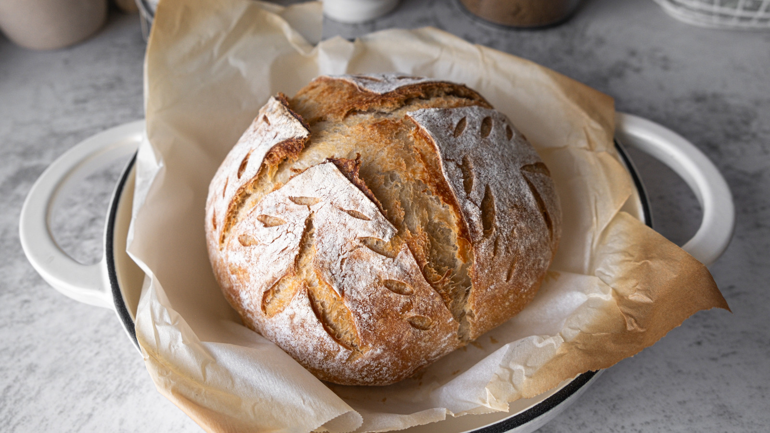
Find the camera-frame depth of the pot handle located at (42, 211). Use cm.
41.2 centimeters
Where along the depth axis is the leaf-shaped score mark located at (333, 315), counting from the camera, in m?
0.370 meters
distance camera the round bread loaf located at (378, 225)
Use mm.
362 millimeters
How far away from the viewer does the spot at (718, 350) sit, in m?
0.452 meters
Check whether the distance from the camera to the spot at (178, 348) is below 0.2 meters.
No
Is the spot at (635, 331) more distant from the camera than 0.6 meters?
No
